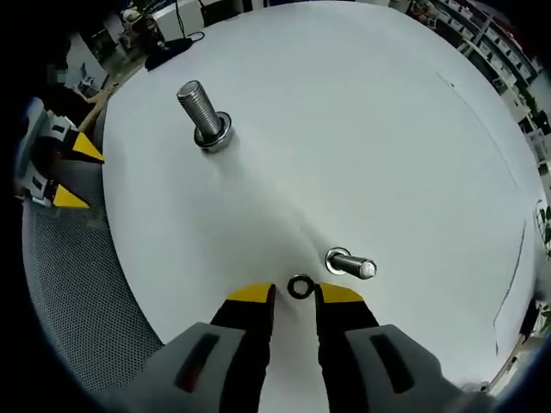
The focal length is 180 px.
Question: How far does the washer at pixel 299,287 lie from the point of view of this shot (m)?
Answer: 0.125m

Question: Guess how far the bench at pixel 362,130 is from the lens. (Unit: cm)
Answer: 15.4cm

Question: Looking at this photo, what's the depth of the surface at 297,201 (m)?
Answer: 0.140m

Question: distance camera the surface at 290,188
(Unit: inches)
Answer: 5.6in

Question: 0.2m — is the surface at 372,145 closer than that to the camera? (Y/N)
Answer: Y

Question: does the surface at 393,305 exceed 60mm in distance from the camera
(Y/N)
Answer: Y

